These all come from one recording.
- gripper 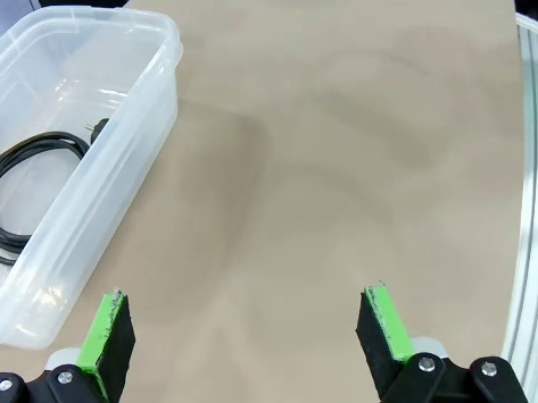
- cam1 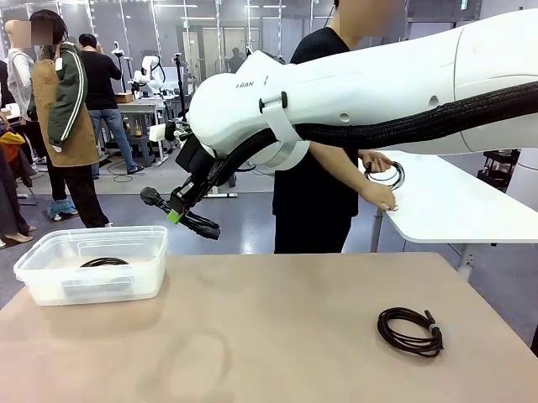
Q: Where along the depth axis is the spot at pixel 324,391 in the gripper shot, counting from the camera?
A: 30.0 cm
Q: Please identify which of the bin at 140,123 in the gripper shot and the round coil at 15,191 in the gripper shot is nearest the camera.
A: the bin
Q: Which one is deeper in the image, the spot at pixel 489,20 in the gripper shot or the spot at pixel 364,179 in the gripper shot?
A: the spot at pixel 489,20 in the gripper shot
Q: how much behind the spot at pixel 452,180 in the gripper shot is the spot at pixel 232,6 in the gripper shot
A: 15.5 cm
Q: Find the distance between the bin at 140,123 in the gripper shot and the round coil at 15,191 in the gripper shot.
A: 18.2 cm
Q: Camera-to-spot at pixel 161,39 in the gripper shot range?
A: 36.3 cm
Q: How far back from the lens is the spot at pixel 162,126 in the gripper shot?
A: 39.5 cm
